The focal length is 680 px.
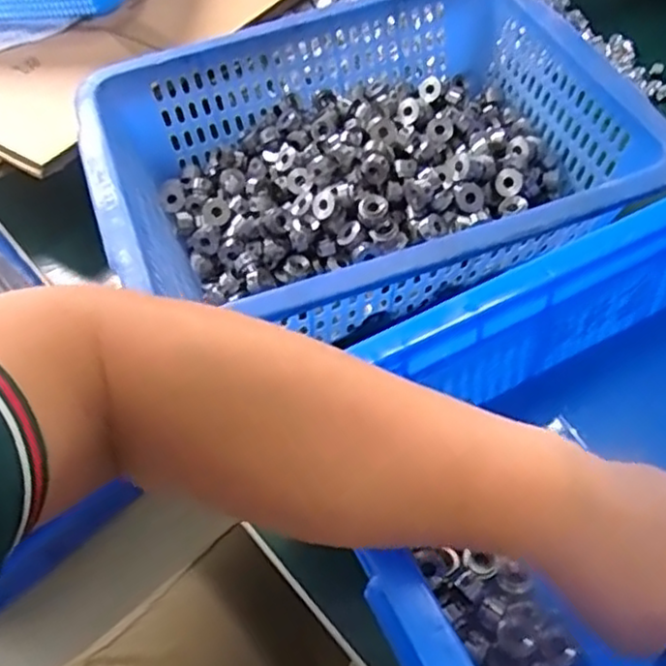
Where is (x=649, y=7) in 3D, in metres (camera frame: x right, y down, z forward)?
(0.334, -0.344, 0.693)

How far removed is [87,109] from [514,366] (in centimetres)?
34.6

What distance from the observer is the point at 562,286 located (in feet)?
1.24

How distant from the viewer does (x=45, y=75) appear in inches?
23.34

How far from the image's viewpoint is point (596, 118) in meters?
0.47

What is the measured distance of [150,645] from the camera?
0.52 meters

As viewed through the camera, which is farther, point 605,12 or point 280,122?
point 605,12

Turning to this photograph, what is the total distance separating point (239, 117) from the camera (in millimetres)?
561

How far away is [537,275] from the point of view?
36.9 cm

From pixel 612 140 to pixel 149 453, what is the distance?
37.8cm

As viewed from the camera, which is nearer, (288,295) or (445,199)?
(288,295)

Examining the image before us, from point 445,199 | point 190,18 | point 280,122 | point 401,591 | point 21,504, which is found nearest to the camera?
point 21,504

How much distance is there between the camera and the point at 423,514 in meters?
0.26

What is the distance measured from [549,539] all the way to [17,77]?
0.58 m

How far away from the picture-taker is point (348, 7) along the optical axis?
1.745 feet

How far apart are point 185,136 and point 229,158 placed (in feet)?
0.14

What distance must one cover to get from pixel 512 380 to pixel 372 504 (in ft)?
0.66

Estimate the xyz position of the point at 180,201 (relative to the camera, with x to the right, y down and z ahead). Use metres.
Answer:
(-0.120, -0.103, 0.536)

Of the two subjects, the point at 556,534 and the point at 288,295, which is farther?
the point at 288,295

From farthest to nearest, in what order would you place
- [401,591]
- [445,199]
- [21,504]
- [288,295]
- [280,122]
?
[280,122]
[445,199]
[288,295]
[401,591]
[21,504]

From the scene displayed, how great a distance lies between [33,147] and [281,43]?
25.1 cm

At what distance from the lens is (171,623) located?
53.5 cm

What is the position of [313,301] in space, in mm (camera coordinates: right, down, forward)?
(-11, -17, 374)
